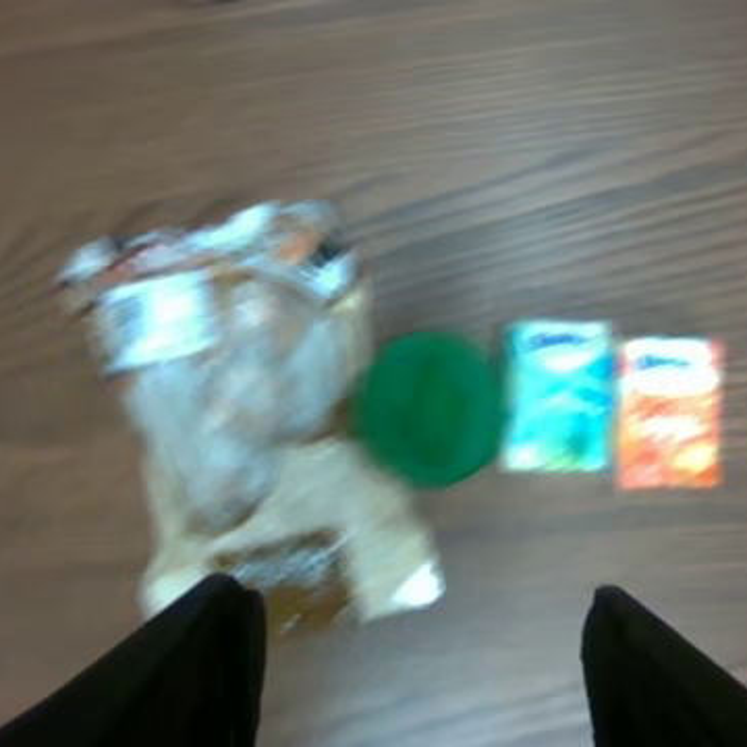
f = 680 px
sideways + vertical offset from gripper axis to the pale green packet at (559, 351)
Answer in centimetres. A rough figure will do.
Move the gripper 7 centimetres right and 6 centimetres down.
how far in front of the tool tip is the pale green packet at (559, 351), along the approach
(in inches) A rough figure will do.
Close to 9 inches.
